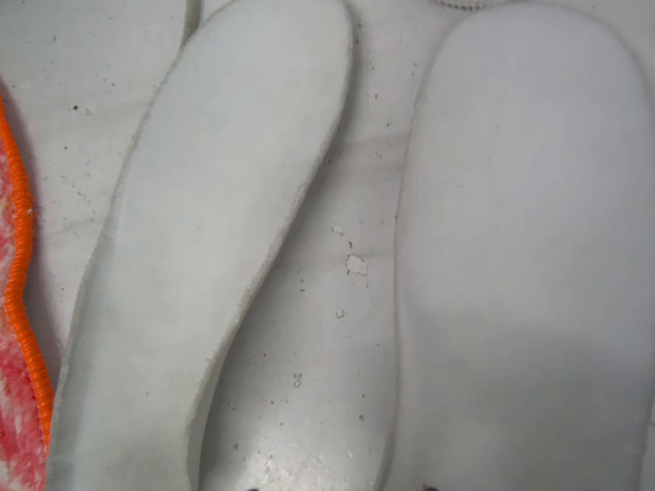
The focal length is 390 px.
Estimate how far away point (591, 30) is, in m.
0.133
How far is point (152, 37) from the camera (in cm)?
19.4
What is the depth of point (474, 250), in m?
0.126
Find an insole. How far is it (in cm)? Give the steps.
Pixel: (238, 127)
Endpoints: (86, 271), (236, 327)
Apparent span = sqrt((236 - 86)^2 + (327 - 271)^2) = 160 px
Physical span ≈ 6.7 cm
Distance from the camera = focal length * physical span / apparent span = 390 * 6.7 / 160 = 16.3 cm
